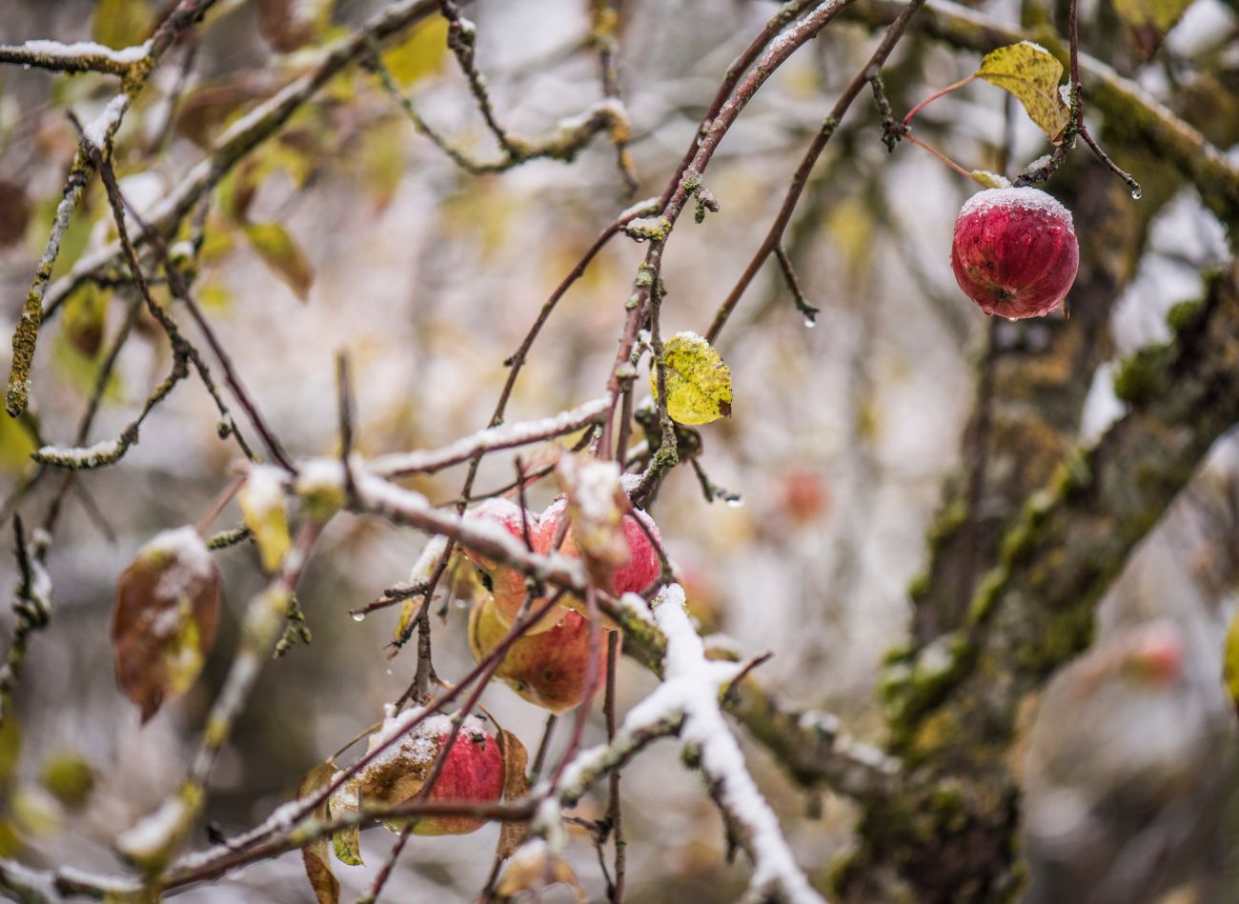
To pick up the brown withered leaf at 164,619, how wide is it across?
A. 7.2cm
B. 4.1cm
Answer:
B
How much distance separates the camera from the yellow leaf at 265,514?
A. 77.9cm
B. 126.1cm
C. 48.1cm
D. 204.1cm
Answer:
C
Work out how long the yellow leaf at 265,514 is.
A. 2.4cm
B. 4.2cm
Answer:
B
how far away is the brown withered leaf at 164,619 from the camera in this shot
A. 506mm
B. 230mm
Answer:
A
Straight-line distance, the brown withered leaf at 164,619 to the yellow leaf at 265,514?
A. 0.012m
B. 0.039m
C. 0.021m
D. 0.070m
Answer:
D
